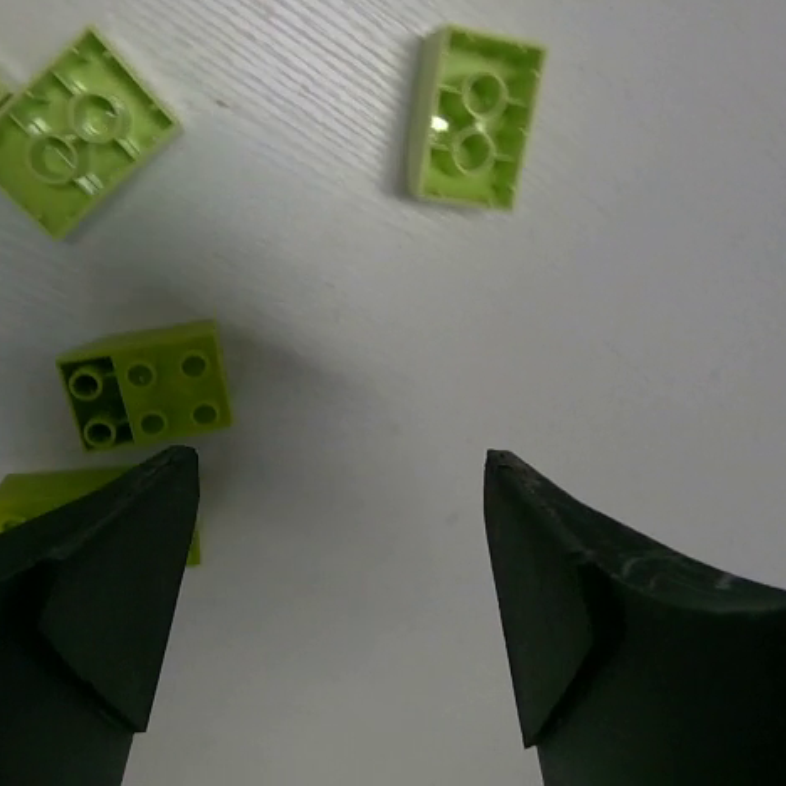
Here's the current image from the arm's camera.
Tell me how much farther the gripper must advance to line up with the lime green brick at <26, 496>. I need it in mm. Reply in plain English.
The forward offset of the lime green brick at <26, 496> from the gripper's fingertips along the gripper's pointing direction is 24 millimeters.
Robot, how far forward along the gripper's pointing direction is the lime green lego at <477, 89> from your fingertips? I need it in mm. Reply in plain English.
For the fingertips to be even with the lime green lego at <477, 89>, the arm must advance 110 millimeters.
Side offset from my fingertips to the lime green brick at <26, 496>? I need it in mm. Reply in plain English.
For the fingers to line up with the lime green brick at <26, 496>, the hand should shift 102 millimeters left.
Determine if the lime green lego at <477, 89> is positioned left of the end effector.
no
